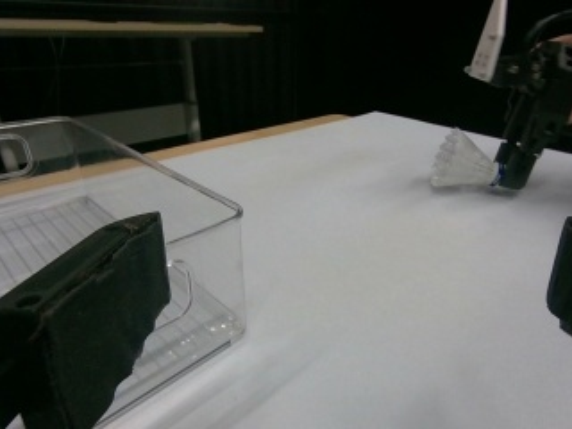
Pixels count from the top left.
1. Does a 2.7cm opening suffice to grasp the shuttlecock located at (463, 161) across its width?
No
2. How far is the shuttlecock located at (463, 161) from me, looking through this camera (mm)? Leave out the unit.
407
